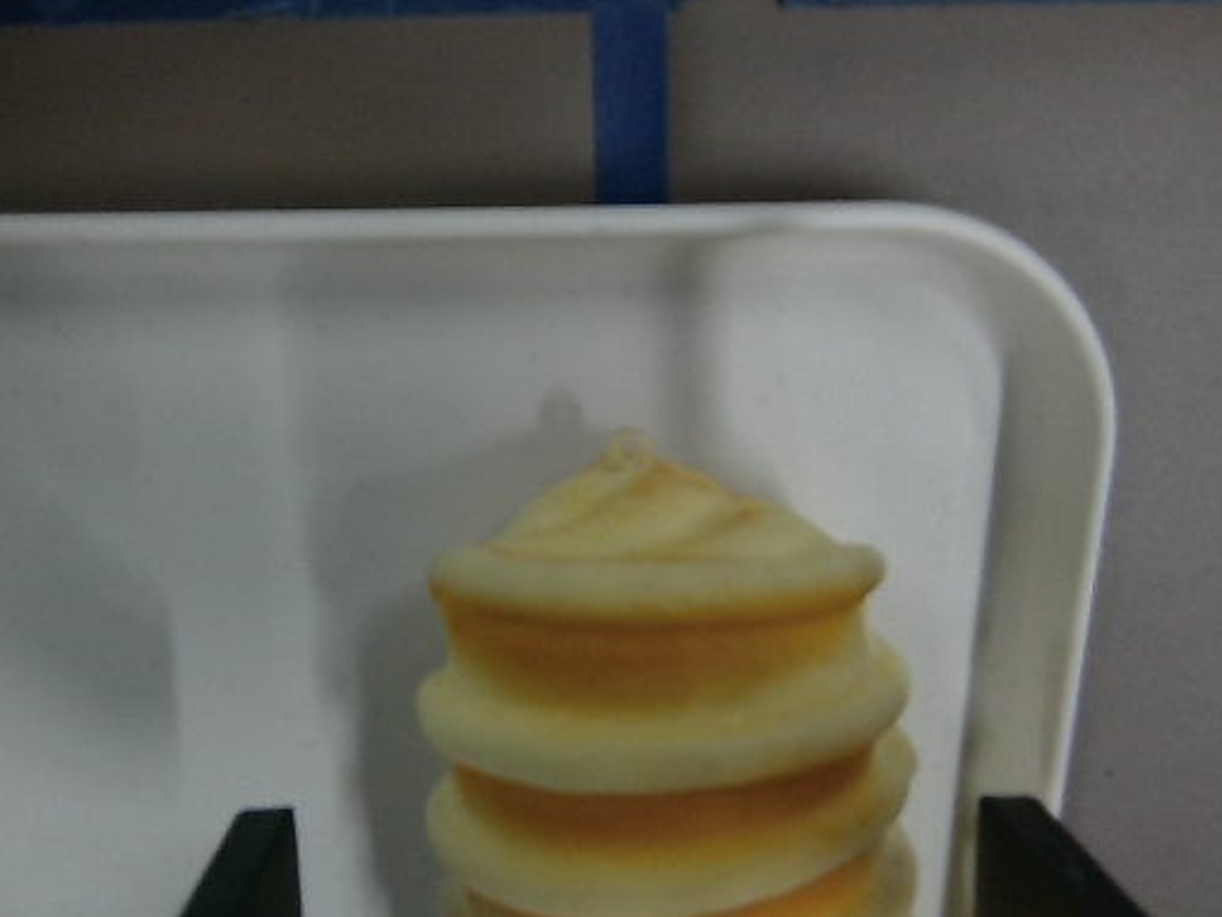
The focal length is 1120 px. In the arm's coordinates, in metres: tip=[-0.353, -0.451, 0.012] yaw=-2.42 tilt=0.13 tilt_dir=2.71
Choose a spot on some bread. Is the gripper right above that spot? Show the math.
Bread: at (654, 762)
Going straight down, the gripper lands at: (629, 826)
Gap right in the image ≈ 0.000 m
Gap up in the image ≈ 0.025 m
Image right, in the arm's axes = (cos(yaw), sin(yaw)) = (cos(-2.42), sin(-2.42)) = (-0.751, -0.661)
Image up, in the arm's axes = (-sin(yaw), cos(yaw)) = (0.661, -0.751)
Move = gap right * image right + gap up * image up = 0.000 * (-0.751, -0.661) + 0.025 * (0.661, -0.751) = (0.017, -0.019) m
New position = tip + move = (-0.353, -0.451) + (0.017, -0.019) = (-0.336, -0.470) m
Length of the move = sqrt(0.017^2 + (-0.019)^2) = 0.025 m
Lined up (within 0.02 m)? 0.025 >= 0.02, so no
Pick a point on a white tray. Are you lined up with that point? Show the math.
White tray: at (63, 452)
Going straight down, the gripper lands at: (629, 826)
Gap right in the image ≈ -0.078 m
Gap up in the image ≈ 0.055 m
Image right, in the arm's axes = (cos(yaw), sin(yaw)) = (cos(-2.42), sin(-2.42)) = (-0.751, -0.661)
Image up, in the arm's axes = (-sin(yaw), cos(yaw)) = (0.661, -0.751)
Move = gap right * image right + gap up * image up = -0.078 * (-0.751, -0.661) + 0.055 * (0.661, -0.751) = (0.095, 0.010) m
New position = tip + move = (-0.353, -0.451) + (0.095, 0.010) = (-0.258, -0.441) m
Length of the move = sqrt(0.095^2 + 0.010^2) = 0.096 m
Lined up (within 0.02 m)? 0.096 >= 0.02, so no
